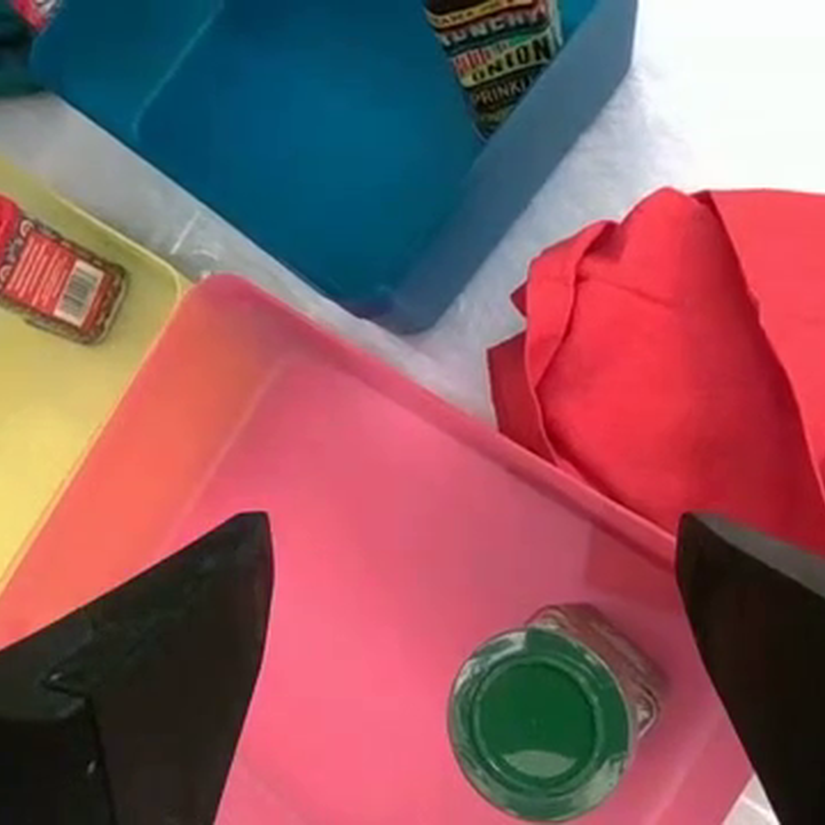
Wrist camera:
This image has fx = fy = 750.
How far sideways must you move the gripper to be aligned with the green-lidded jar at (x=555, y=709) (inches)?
Best guess: 1.0 inches right.
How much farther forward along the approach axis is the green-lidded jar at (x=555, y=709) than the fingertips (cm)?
4.5 centimeters along the approach axis.
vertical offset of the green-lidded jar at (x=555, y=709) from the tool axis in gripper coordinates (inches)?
The gripper should go 2.8 inches down.
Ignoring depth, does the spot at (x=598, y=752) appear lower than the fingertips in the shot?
Yes.
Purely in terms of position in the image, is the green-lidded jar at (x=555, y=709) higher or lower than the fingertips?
In the image, the green-lidded jar at (x=555, y=709) appears lower than the fingertips.
